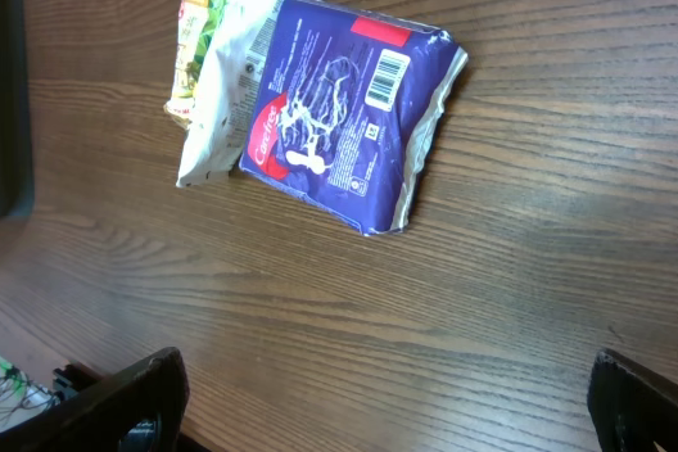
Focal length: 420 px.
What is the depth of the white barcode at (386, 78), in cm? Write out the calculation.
Real size ≈ 3.2 cm
Opposite edges: (376, 107), (397, 53)
Size in the image = √((397 - 376)² + (107 - 53)²) = 58 px
Distance from the camera = focal length × real size / size in the image = 420 × 3.2 / 58 = 23.2 cm
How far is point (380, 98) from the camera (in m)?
0.243
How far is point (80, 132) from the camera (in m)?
0.495
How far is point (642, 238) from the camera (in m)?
0.238
